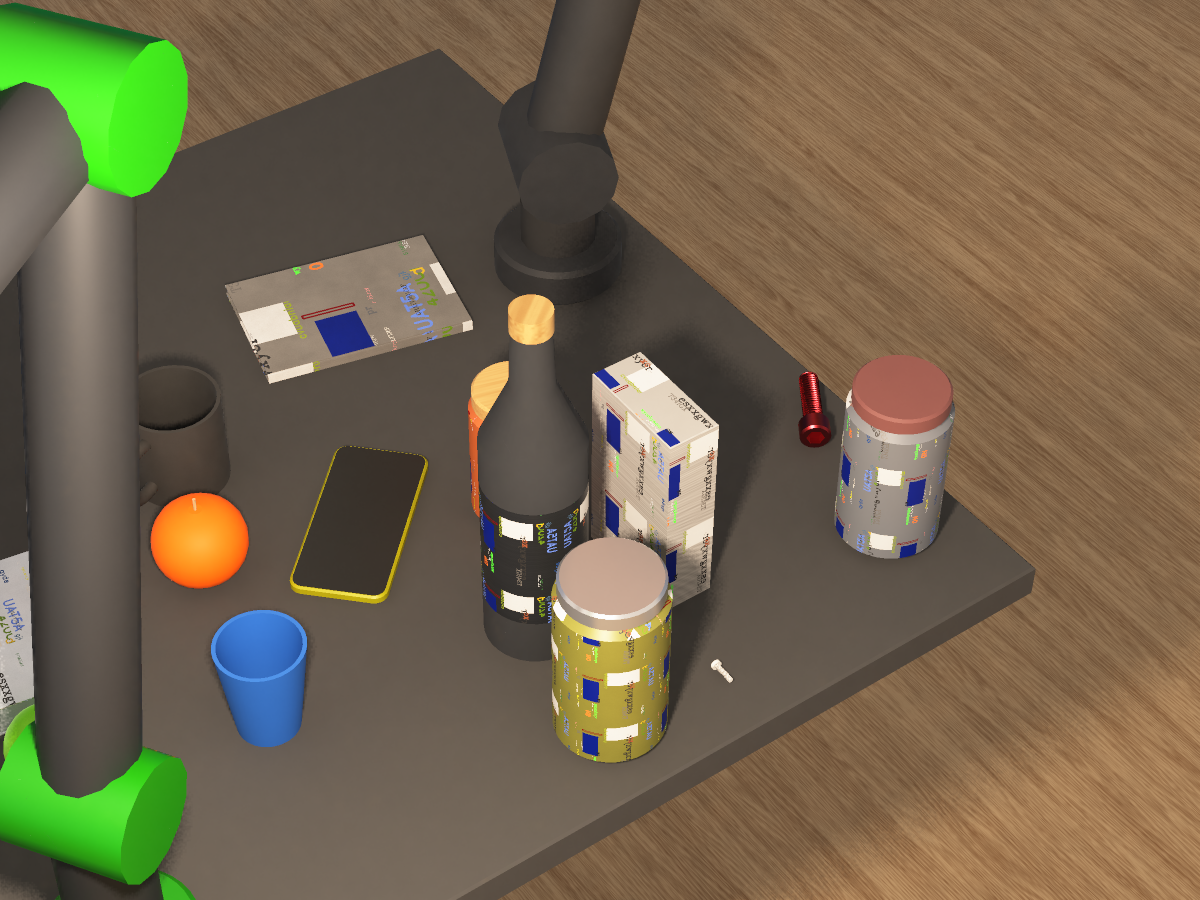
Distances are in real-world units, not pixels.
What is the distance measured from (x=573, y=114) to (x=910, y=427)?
0.397 metres

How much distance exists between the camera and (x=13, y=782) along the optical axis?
1453 mm

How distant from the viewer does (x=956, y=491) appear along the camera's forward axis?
3192 millimetres

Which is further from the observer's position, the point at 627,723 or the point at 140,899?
the point at 627,723

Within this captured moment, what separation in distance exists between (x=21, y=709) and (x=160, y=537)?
16.0cm

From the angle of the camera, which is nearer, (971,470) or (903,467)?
(903,467)

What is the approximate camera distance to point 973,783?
2852 millimetres

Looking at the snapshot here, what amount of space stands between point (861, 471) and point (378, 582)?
363 millimetres

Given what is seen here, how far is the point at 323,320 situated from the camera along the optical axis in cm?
203.5

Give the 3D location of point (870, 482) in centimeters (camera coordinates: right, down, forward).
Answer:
(19.6, 2.4, 180.5)

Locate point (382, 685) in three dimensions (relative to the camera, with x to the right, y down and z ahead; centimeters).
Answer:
(-15.5, 16.8, 176.7)

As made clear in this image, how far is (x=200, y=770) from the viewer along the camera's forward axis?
1711 mm

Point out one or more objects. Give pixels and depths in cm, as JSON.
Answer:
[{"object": "mug", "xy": [183, 449], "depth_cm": 185.2}, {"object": "jar", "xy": [894, 456], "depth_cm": 177.9}]

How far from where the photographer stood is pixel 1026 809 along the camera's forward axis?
2.826 meters

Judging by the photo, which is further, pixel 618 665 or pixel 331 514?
pixel 331 514

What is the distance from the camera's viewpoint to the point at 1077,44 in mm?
3908

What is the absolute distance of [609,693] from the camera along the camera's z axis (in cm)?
166.1

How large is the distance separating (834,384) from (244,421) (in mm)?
1499
